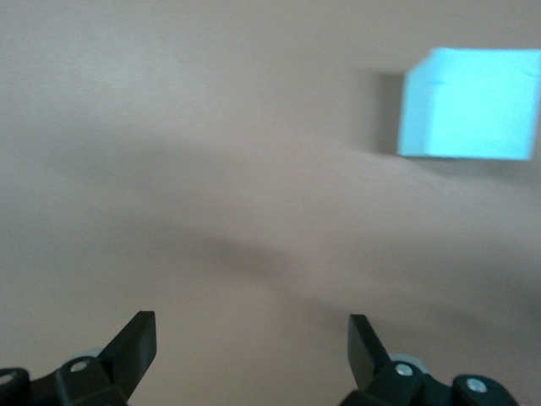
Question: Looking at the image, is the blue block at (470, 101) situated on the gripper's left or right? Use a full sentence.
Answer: From the hand's current position, the blue block at (470, 101) is to the right.

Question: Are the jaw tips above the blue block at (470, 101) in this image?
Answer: No.

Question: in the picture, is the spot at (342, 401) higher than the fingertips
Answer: No.

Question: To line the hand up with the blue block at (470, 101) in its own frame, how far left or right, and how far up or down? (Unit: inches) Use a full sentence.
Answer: The sideways and vertical offset from the gripper's axis to the blue block at (470, 101) is 5.1 inches right and 4.8 inches up.

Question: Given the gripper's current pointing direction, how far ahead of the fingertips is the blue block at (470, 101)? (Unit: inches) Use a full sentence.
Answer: Counting only the direction the gripper points, the blue block at (470, 101) is ahead of the jaw tips by 1.8 inches.

